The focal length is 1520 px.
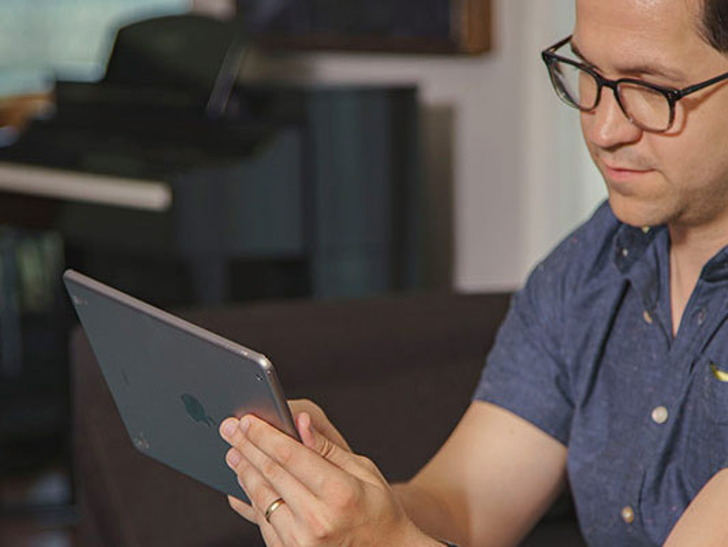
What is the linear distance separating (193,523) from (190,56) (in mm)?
1895

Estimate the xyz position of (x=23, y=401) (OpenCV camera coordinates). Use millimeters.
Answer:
(-967, 363, 4314)

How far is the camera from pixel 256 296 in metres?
3.39

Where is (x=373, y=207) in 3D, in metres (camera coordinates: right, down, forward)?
(0.02, -0.15, 3.33)

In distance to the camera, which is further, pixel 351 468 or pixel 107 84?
pixel 107 84

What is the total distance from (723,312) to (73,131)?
242cm

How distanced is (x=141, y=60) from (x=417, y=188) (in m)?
0.74

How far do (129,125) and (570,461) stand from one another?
2.19m

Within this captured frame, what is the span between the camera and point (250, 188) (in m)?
3.13

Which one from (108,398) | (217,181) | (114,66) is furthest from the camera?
(114,66)

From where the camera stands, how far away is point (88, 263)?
3726mm

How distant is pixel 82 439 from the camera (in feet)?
6.68

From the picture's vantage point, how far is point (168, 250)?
306 cm

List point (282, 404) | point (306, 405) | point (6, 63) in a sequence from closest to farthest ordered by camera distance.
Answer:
point (282, 404)
point (306, 405)
point (6, 63)

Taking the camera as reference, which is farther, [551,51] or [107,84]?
[107,84]

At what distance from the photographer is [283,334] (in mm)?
2069

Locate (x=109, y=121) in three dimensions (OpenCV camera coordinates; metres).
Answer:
(-0.59, -0.35, 3.52)

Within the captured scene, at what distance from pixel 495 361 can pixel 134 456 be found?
0.54m

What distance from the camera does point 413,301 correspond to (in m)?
2.21

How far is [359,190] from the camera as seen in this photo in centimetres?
331

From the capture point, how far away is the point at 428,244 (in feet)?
11.8

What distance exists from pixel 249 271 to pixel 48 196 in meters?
0.47

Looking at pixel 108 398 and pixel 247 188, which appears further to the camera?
pixel 247 188
